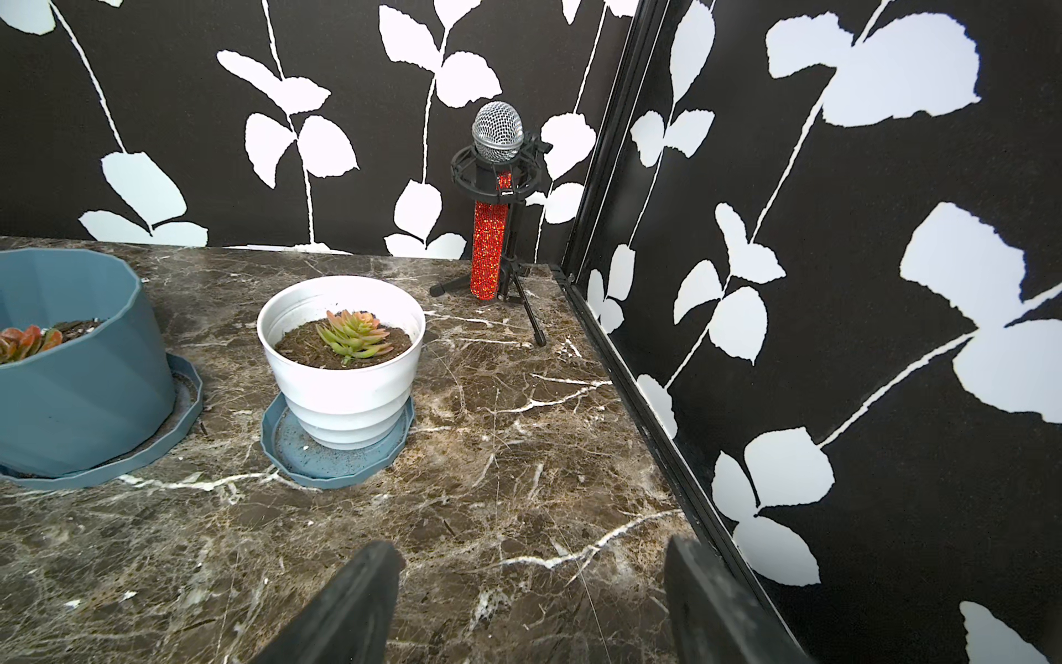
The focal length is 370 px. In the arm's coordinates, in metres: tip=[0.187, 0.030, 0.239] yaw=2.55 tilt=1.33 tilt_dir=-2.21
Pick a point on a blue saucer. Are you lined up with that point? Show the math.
Blue saucer: pixel (318, 466)
Going straight down, the gripper lands: below the picture
Offset right in the picture ~ -0.150 m
Offset up in the picture ~ 0.150 m
Picture right, in the arm's axes = (cos(yaw), sin(yaw)) = (cos(2.55), sin(2.55)) = (-0.830, 0.558)
Picture up, in the arm's axes = (-sin(yaw), cos(yaw)) = (-0.558, -0.830)
Move = offset right * picture right + offset up * picture up = -0.150 * (-0.830, 0.558) + 0.150 * (-0.558, -0.830) = (0.041, -0.208) m
Target = tip + move = (0.187, 0.030) + (0.041, -0.208) = (0.228, -0.178) m
Length of the move = sqrt(0.041**2 + (-0.208)**2) = 0.212 m
Lined up (within 0.02 m)? 0.212 >= 0.02, so no
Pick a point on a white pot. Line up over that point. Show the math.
White pot: pixel (344, 404)
Going straight down, the gripper lands: below the picture
Offset right in the picture ~ -0.120 m
Offset up in the picture ~ 0.157 m
Picture right, in the arm's axes = (cos(yaw), sin(yaw)) = (cos(2.55), sin(2.55)) = (-0.830, 0.558)
Picture up, in the arm's axes = (-sin(yaw), cos(yaw)) = (-0.558, -0.830)
Move = offset right * picture right + offset up * picture up = -0.120 * (-0.830, 0.558) + 0.157 * (-0.558, -0.830) = (0.012, -0.197) m
Target = tip + move = (0.187, 0.030) + (0.012, -0.197) = (0.199, -0.167) m
Length of the move = sqrt(0.012**2 + (-0.197)**2) = 0.197 m
Lined up already (within 0.02 m)? 0.197 >= 0.02, so no
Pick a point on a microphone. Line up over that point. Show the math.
Microphone: pixel (495, 128)
Going straight down, the gripper lands: below the picture
Offset right in the picture ~ -0.034 m
Offset up in the picture ~ 0.366 m
Picture right, in the arm's axes = (cos(yaw), sin(yaw)) = (cos(2.55), sin(2.55)) = (-0.830, 0.558)
Picture up, in the arm's axes = (-sin(yaw), cos(yaw)) = (-0.558, -0.830)
Move = offset right * picture right + offset up * picture up = -0.034 * (-0.830, 0.558) + 0.366 * (-0.558, -0.830) = (-0.176, -0.323) m
Target = tip + move = (0.187, 0.030) + (-0.176, -0.323) = (0.011, -0.293) m
Length of the move = sqrt((-0.176)**2 + (-0.323)**2) = 0.368 m
Lined up already (within 0.02 m)? 0.368 >= 0.02, so no
